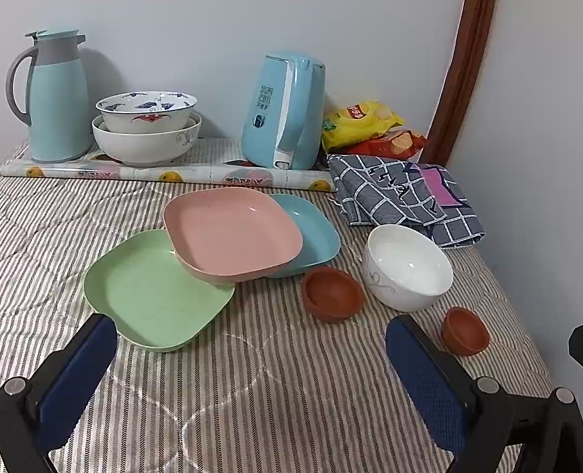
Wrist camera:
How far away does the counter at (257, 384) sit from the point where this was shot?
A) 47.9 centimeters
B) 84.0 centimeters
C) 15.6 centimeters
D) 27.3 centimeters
D
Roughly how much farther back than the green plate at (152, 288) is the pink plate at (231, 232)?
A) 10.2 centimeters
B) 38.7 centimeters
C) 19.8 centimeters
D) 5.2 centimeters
D
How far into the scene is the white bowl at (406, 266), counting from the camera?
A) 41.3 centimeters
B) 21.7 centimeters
A
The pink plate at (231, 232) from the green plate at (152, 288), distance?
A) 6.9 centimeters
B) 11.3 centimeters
B
